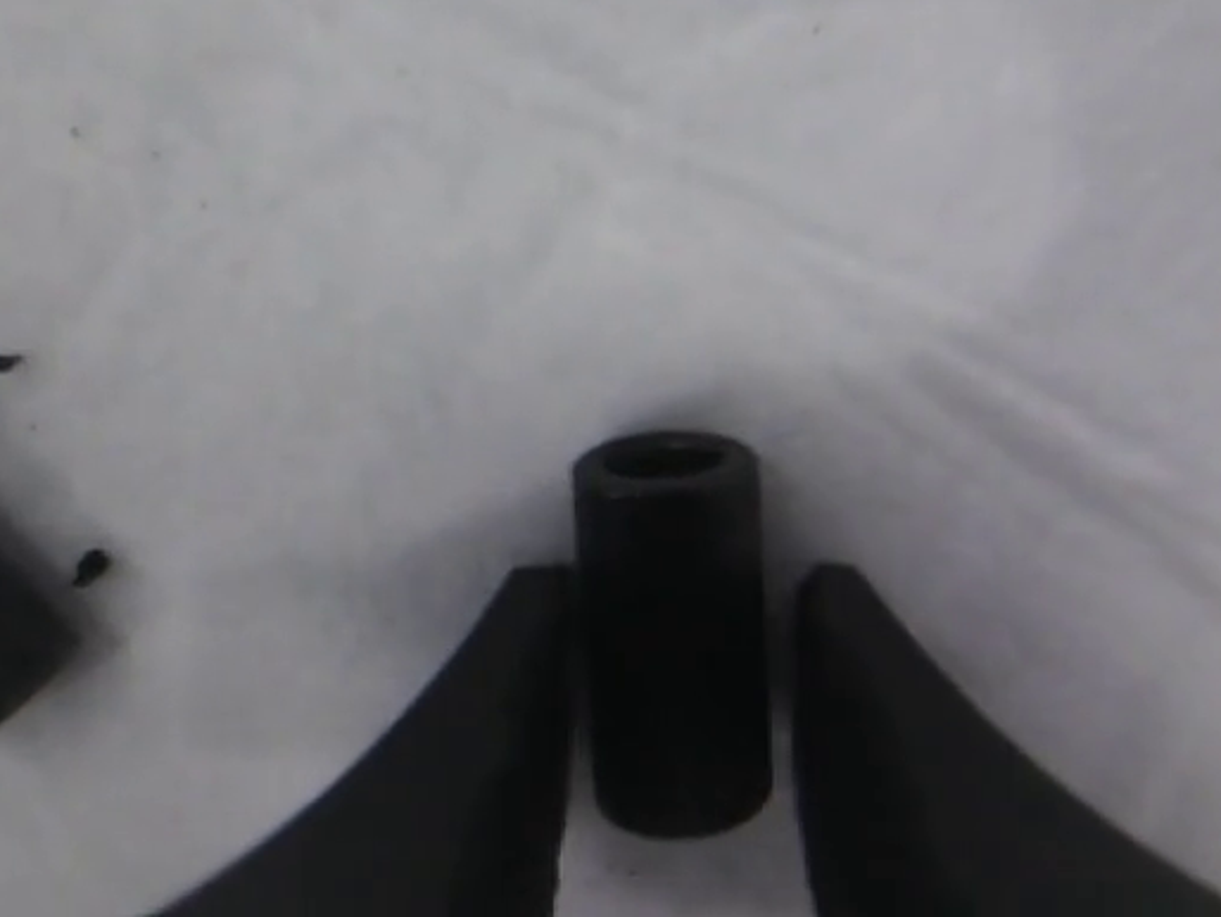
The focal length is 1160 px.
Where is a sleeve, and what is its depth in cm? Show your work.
Location: (673, 633)
Opposite edges: (667, 430), (681, 836)
Size in pixels = sqrt((681 - 667)^2 + (836 - 430)^2) = 406 px
Real size: about 3.6 cm
Depth = focal length * real size / size in pixels = 1160 * 3.6 / 406 = 10.3 cm
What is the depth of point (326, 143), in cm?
10.8
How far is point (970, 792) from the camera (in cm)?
7.1
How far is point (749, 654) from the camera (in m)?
0.10
